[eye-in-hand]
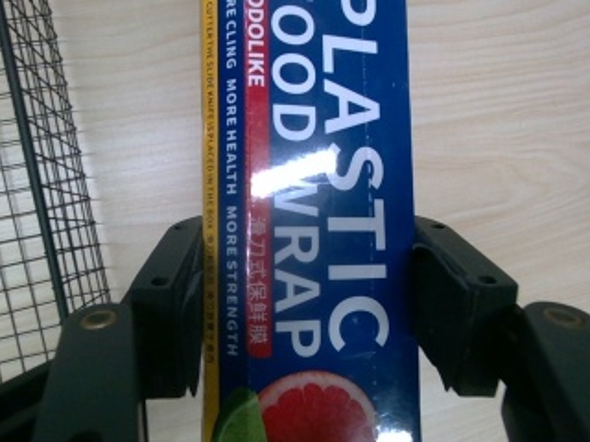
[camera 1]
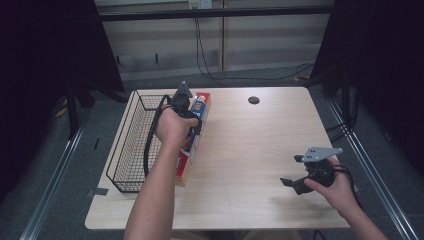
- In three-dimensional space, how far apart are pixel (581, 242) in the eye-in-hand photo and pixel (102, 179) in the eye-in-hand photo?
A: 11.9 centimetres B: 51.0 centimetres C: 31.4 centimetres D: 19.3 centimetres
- C
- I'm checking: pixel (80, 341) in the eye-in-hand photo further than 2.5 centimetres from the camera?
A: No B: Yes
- B
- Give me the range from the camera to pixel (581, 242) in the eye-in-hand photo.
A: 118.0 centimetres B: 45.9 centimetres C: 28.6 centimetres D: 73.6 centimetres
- C
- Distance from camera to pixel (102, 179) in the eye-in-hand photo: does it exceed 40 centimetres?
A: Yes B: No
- B
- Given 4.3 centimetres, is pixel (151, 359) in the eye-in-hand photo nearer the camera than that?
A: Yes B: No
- B
